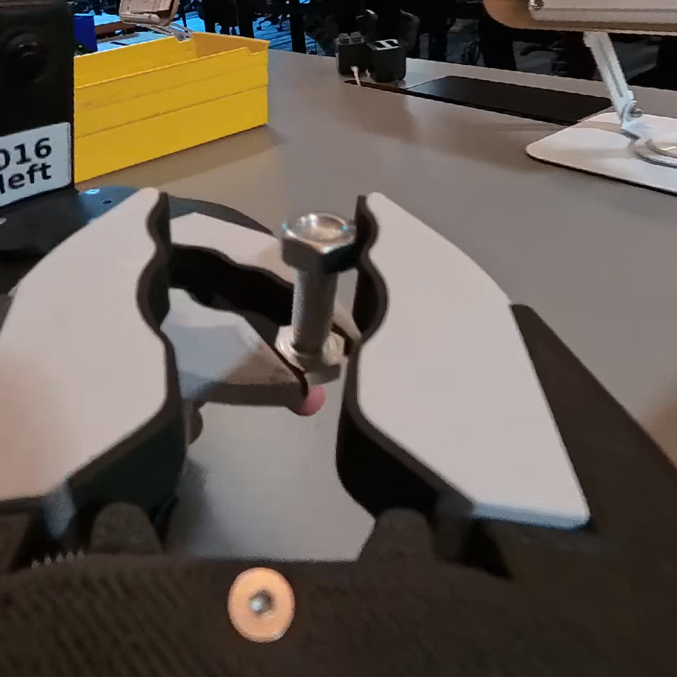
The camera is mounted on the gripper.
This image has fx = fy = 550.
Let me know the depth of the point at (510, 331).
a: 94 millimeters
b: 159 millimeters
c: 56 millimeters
a: 94 millimeters

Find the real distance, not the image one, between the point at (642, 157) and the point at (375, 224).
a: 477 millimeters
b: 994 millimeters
a: 477 millimeters

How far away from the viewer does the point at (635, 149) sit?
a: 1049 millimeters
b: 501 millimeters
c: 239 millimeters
b: 501 millimeters

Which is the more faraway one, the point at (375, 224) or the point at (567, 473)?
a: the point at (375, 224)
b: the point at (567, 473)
a: the point at (375, 224)

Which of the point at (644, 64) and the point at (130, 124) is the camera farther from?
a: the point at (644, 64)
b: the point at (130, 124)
a: the point at (644, 64)

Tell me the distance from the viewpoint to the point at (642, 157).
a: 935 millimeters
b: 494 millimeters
b: 494 millimeters

